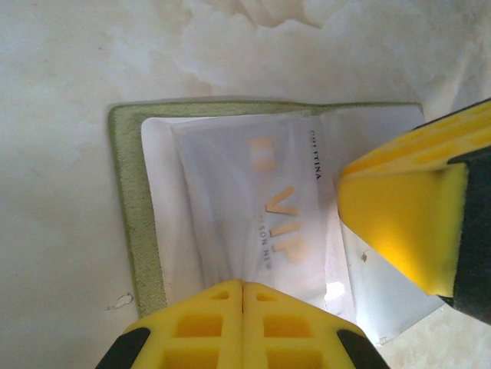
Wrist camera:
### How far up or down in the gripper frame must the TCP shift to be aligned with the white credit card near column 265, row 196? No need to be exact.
23 millimetres up

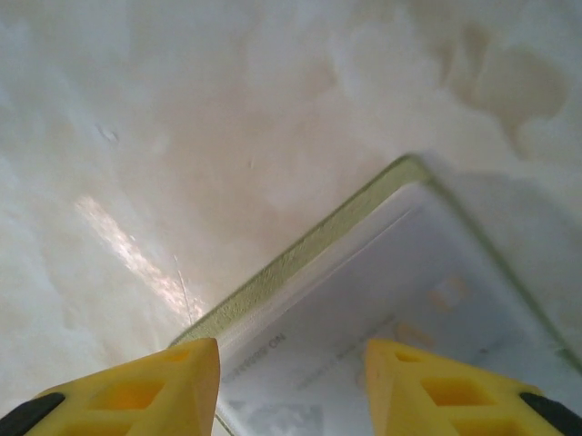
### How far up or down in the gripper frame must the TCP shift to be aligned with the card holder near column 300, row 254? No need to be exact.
13 millimetres up

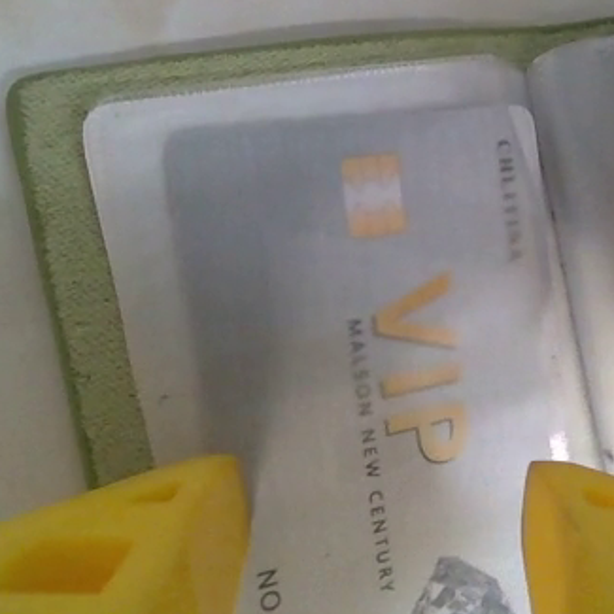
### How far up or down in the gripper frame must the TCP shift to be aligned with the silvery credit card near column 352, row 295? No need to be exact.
15 millimetres up

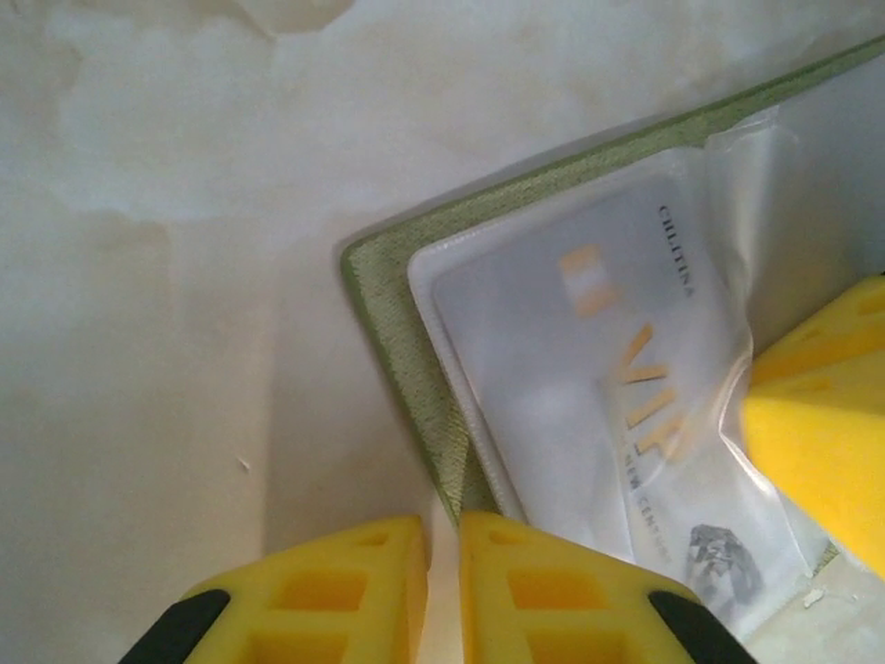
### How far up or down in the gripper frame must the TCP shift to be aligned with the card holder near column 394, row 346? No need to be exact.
31 millimetres up

